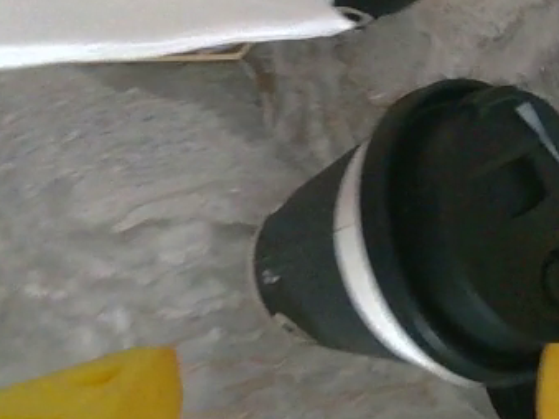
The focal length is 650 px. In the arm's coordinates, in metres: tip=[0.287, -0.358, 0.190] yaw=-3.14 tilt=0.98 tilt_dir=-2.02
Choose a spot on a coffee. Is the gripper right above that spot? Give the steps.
Coffee: at (457, 228)
Spot straight below the gripper: (99, 398)
Error right in the picture ≈ 0.055 m
Error up in the picture ≈ 0.040 m
Picture right, in the arm's axes = (cos(yaw), sin(yaw)) = (cos(-3.14), sin(-3.14)) = (-1.000, -0.002)
Picture up, in the arm's axes = (-sin(yaw), cos(yaw)) = (0.002, -1.000)
Move = error right × picture right + error up × picture up = 0.055 × (-1.000, -0.002) + 0.040 × (0.002, -1.000) = (-0.055, -0.040) m
Target = tip + move = (0.287, -0.358) + (-0.055, -0.040) = (0.232, -0.398) m
Length of the move = √((-0.055)² + (-0.040)²) = 0.068 m
Lined up (within 0.02 m)? 0.068 ≥ 0.02, so no
